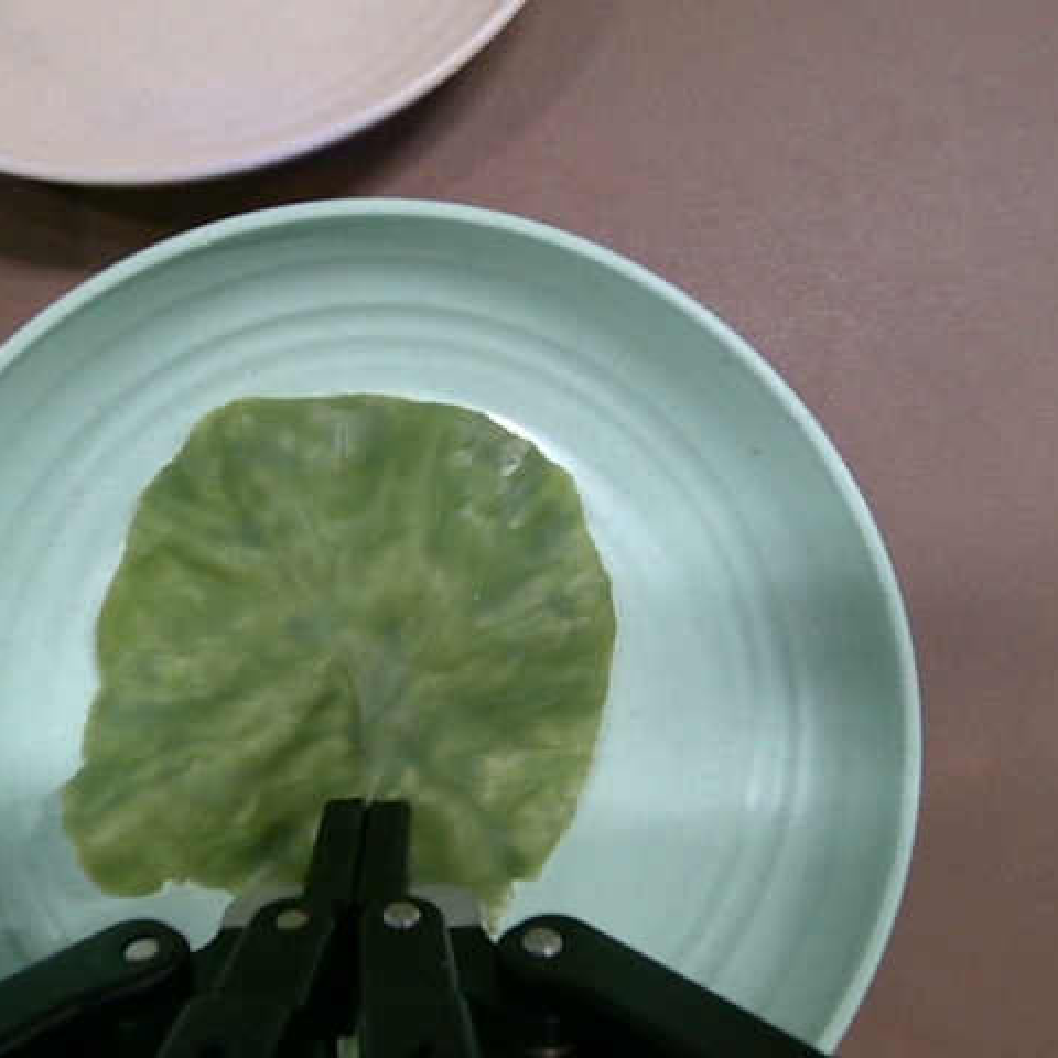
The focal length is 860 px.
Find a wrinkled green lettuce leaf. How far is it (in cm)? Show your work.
Location: (358, 607)
Opposite edges: (98, 640), (609, 655)
Apparent size = sqrt((609 - 98)^2 + (655 - 640)^2) = 511 px
Actual size: about 10.0 cm
Distance from the camera = focal length * actual size / apparent size = 860 * 10.0 / 511 = 16.8 cm
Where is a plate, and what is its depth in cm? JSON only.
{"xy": [739, 838], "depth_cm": 16.8}
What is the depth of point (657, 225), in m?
0.188
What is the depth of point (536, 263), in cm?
16.2
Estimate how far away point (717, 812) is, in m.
0.169
